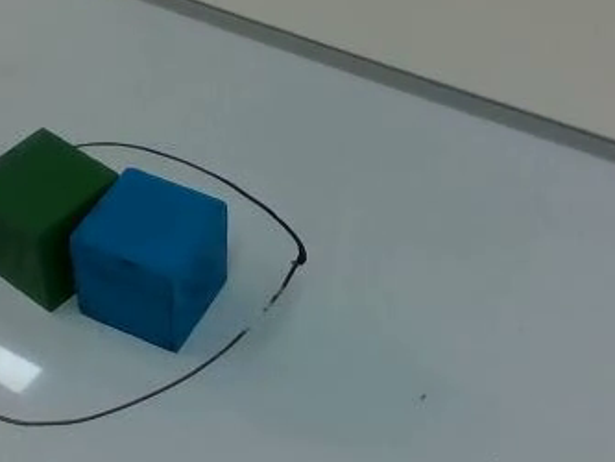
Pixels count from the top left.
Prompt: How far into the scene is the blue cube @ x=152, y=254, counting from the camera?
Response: about 45.2 cm

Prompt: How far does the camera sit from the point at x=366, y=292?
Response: about 51.6 cm

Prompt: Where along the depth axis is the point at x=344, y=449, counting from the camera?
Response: about 45.3 cm

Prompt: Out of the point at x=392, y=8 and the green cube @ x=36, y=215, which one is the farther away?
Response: the point at x=392, y=8

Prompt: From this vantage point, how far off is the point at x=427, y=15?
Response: about 68.4 cm

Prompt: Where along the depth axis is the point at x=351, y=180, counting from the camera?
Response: about 57.0 cm

